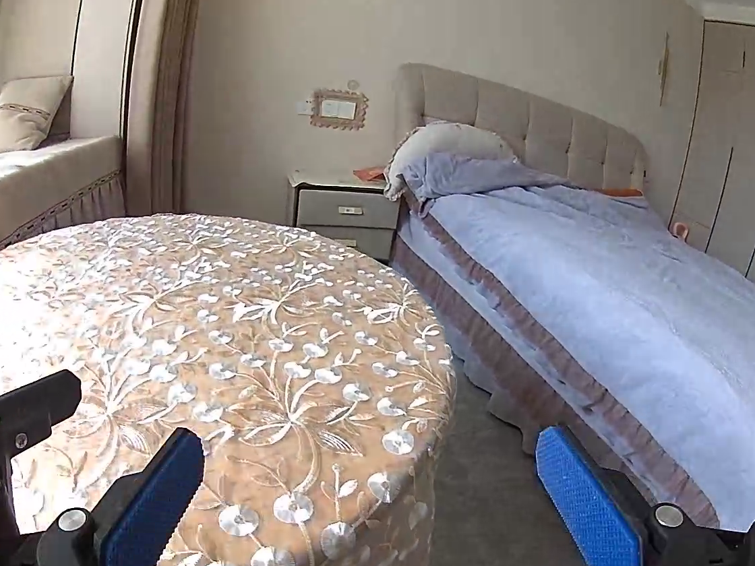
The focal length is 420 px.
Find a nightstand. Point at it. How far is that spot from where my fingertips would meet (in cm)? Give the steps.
Where the fingertips would meet: pixel (372, 433), depth ≈ 12.9 cm
Nightstand: pixel (346, 208), depth ≈ 171.6 cm
Forward = object depth - fingertip depth = 171.6 - 12.9 = 158.7 cm
Right of the fingertips ≈ -9.8 cm
Down from the fingertips ≈ -50.1 cm
Distance = sqrt(forward^2 + right^2 + down^2) = sqrt(158.7^2 + (-9.8)^2 + (-50.1)^2) = 166.7 cm
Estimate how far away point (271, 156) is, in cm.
189.7
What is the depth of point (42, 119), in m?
1.067
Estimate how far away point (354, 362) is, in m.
0.399
